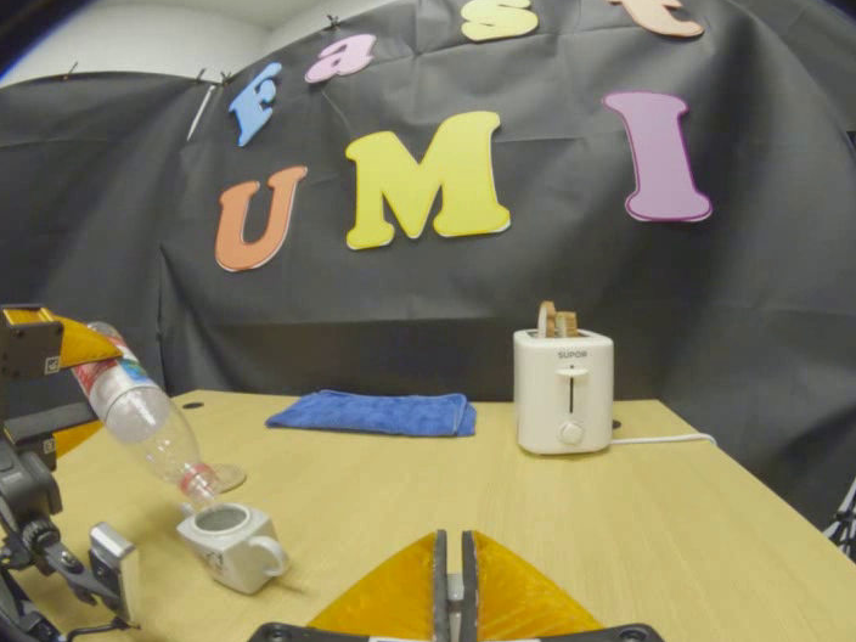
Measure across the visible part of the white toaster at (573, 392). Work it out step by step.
Physical span ≈ 12.6 cm
Edge pixels: (513, 392), (612, 392)
Apparent span = 612 - 513 = 99 px
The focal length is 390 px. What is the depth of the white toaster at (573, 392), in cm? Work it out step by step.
Distance from the camera = focal length * physical span / apparent span = 390 * 12.6 / 99 = 49.6 cm
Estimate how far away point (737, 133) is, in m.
0.442
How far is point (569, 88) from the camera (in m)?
0.557
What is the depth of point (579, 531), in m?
0.297
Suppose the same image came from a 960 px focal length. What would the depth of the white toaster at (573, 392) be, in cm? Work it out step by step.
Distance from the camera = focal length * physical span / apparent span = 960 * 12.6 / 99 = 122.2 cm
